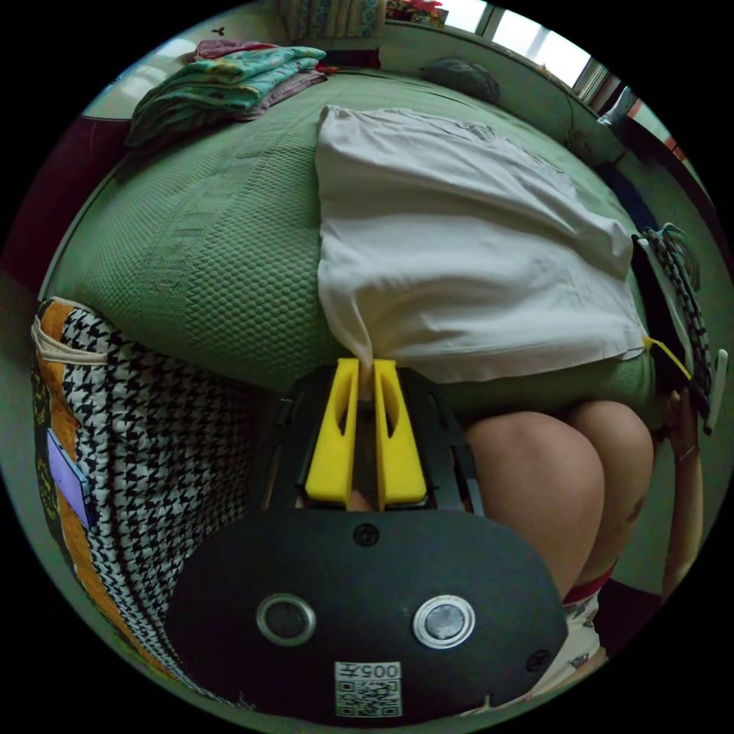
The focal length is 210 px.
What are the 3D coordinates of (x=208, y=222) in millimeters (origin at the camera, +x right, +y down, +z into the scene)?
(-179, -167, 159)

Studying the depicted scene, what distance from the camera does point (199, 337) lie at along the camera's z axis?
0.17m

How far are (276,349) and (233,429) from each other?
0.38m

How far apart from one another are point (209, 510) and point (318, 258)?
0.58 m

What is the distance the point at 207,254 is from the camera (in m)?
0.15

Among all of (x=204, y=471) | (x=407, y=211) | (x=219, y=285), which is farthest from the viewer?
(x=204, y=471)

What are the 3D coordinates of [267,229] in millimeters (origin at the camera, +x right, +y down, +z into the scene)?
(-102, -144, 172)

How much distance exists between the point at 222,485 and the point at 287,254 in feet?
1.75

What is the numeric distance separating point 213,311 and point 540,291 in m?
0.34

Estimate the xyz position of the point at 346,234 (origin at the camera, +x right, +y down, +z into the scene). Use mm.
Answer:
(-22, -132, 178)

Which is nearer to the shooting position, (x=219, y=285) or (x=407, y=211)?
(x=219, y=285)

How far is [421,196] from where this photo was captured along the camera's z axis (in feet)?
0.59

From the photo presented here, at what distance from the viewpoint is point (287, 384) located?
204 mm

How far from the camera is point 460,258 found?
0.17 m

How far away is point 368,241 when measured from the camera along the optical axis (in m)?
0.18

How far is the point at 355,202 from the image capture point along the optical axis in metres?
0.18

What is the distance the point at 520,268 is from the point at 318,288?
20.9 centimetres

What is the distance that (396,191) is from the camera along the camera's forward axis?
0.18 metres

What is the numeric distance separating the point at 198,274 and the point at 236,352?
88 millimetres

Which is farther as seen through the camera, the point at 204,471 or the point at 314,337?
the point at 204,471

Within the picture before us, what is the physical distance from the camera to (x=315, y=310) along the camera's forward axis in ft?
0.57

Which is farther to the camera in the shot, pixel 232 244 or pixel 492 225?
pixel 492 225

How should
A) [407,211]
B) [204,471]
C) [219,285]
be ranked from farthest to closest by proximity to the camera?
[204,471] → [407,211] → [219,285]
